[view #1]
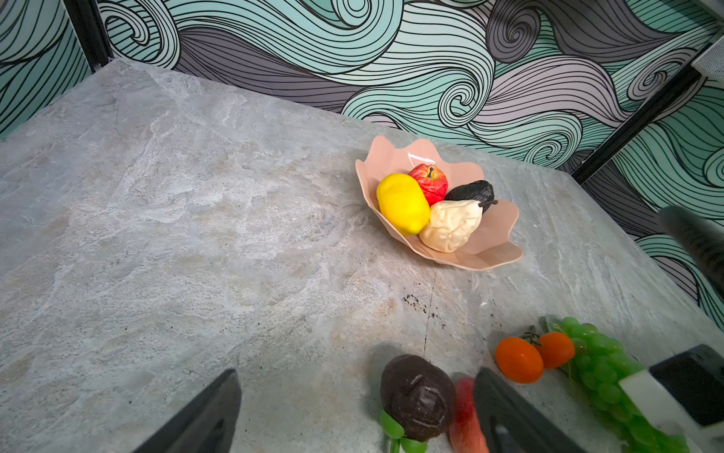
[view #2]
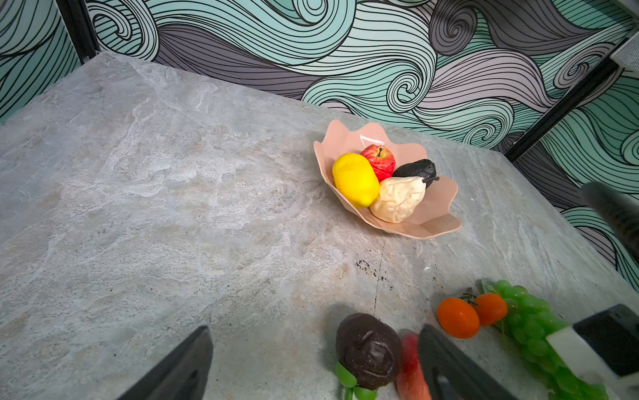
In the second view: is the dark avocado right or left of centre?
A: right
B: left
A
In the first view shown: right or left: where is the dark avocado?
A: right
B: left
A
